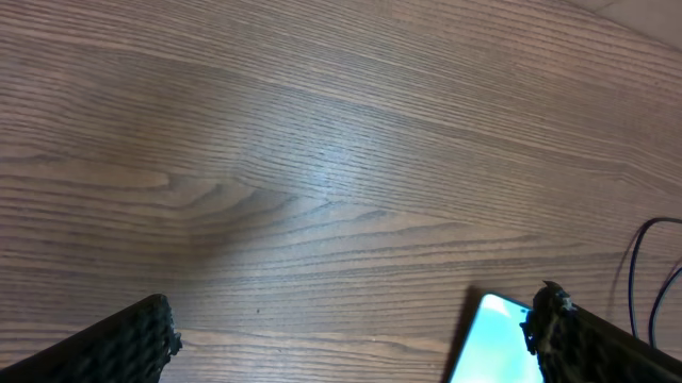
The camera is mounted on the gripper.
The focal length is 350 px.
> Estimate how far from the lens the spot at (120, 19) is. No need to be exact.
25 cm, roughly.
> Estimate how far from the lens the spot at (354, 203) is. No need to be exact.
31 cm, roughly.
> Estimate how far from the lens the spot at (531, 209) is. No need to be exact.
37 cm, roughly.
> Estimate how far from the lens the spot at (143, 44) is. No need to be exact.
26 cm, roughly.
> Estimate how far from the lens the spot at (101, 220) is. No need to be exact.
26 cm, roughly.
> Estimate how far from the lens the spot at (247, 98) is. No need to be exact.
28 cm, roughly.
